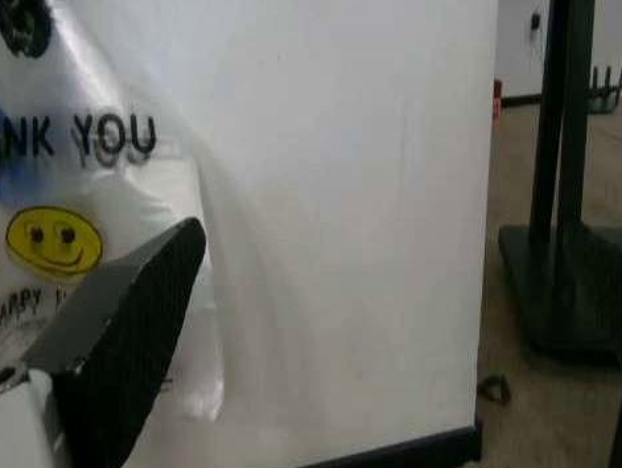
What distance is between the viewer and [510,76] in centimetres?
263.8

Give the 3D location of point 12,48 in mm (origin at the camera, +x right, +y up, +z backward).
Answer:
(-283, 132, -419)

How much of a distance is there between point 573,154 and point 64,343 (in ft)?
3.047

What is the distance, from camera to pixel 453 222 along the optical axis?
1.816 feet

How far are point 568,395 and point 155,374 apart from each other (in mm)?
852

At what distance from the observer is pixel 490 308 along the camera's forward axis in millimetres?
986

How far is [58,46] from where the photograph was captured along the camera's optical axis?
1.393ft

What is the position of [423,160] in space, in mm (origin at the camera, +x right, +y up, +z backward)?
(140, 68, -525)

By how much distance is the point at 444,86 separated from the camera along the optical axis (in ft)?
1.651

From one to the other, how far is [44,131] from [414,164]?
40.3 cm

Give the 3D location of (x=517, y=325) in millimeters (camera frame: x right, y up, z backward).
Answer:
(458, -153, -928)

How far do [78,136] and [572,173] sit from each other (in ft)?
2.751

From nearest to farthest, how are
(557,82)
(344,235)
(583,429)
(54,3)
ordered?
(54,3) → (344,235) → (583,429) → (557,82)

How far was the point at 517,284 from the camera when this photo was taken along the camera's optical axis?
3.066ft

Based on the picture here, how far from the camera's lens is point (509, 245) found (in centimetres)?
107.3

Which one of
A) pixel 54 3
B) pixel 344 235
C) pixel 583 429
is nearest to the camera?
pixel 54 3

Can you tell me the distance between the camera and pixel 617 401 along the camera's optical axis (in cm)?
72.8

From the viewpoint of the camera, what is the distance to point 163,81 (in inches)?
18.31

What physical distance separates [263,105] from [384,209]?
0.177 m

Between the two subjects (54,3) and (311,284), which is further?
(311,284)

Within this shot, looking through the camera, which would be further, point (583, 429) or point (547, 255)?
point (547, 255)

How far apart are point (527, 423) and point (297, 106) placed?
1.866 ft

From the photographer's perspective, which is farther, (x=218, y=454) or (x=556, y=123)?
(x=556, y=123)
